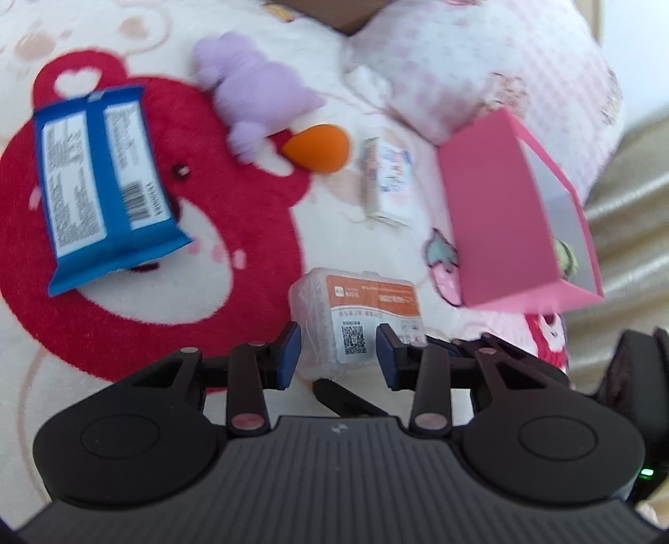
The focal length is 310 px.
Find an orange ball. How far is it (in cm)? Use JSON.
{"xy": [319, 148], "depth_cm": 22.8}
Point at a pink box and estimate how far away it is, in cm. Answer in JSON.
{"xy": [512, 201], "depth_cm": 26.6}
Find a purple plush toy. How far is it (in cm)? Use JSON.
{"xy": [259, 95], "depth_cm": 19.2}
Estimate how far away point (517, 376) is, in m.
0.077
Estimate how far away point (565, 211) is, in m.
0.442
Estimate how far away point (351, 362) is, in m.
0.147
